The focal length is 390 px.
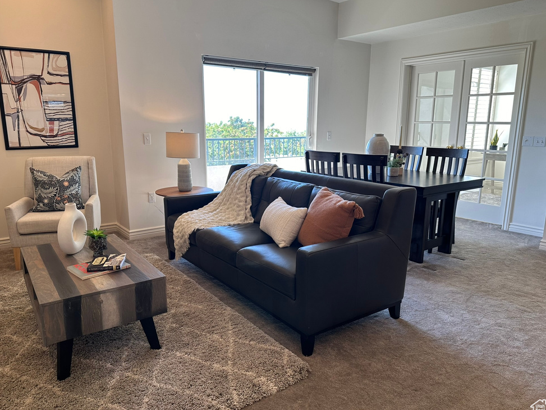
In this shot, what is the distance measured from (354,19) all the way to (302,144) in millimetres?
1795

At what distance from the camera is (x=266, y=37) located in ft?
16.0

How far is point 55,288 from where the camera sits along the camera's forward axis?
1.95m

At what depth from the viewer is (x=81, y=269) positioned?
218 cm

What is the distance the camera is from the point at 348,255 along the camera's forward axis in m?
2.16

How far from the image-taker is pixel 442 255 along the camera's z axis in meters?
3.89

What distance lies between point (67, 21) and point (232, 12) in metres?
1.75

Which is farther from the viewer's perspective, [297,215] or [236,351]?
[297,215]

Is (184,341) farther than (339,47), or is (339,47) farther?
(339,47)

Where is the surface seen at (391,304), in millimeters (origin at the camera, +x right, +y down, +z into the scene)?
(766, 642, 2534)

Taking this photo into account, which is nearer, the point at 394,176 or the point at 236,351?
the point at 236,351

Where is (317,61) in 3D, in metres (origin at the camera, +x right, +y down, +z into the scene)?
(0.62, -1.97, 5.42)

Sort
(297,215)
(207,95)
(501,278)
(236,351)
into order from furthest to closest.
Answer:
(207,95) > (501,278) > (297,215) > (236,351)

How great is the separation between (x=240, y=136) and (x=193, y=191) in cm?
122

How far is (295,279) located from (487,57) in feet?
14.3

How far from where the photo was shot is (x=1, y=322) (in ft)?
8.02

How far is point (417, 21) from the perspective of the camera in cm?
466

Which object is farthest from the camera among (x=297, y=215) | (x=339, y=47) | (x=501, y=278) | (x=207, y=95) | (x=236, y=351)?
(x=339, y=47)

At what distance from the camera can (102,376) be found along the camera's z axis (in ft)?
6.36

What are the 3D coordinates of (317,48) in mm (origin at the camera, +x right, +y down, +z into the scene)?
(603, -2138, 5372)

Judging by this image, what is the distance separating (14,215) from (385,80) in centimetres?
508

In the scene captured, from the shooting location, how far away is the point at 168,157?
4.20 metres

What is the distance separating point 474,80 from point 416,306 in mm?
3605
